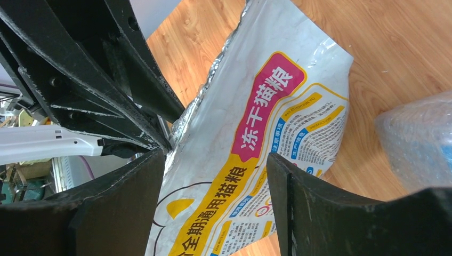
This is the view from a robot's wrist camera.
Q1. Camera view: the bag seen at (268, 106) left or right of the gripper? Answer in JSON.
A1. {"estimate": "right"}

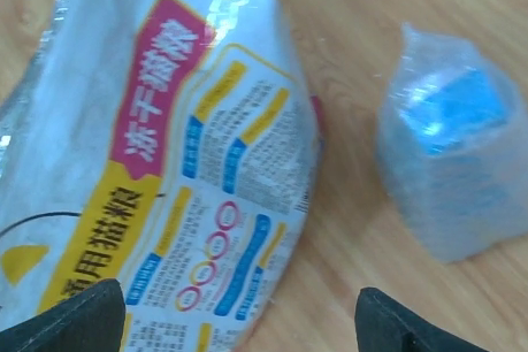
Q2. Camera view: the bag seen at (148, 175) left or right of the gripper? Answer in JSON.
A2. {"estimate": "left"}

